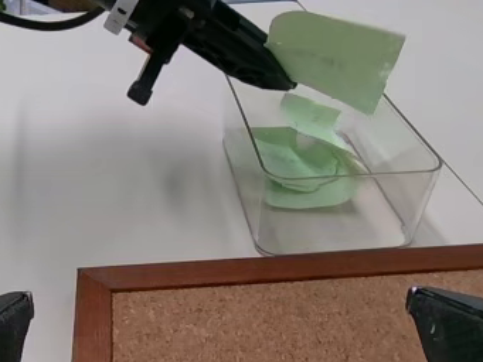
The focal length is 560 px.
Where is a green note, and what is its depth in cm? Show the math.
Pixel: (340, 58)
Endpoints: (271, 27), (387, 75)
Apparent span = sqrt((387 - 271)^2 + (75 - 27)^2) = 126 px
Actual span: about 7.5 cm
Depth = focal length * actual span / apparent span = 560 * 7.5 / 126 = 33.3 cm
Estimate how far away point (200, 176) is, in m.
0.38
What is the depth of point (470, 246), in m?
0.30
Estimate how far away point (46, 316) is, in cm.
29.0
